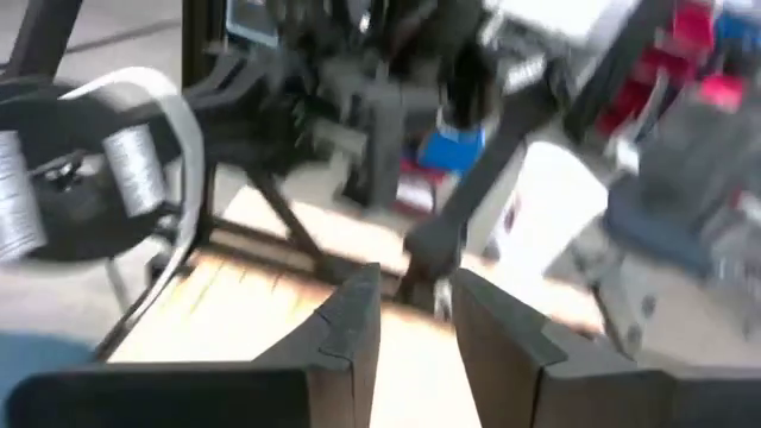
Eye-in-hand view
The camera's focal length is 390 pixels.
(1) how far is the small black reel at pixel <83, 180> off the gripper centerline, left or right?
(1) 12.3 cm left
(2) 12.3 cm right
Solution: (1) 12.3 cm left
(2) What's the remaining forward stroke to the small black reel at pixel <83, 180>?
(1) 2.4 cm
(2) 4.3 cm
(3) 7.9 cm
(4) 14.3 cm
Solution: (2) 4.3 cm
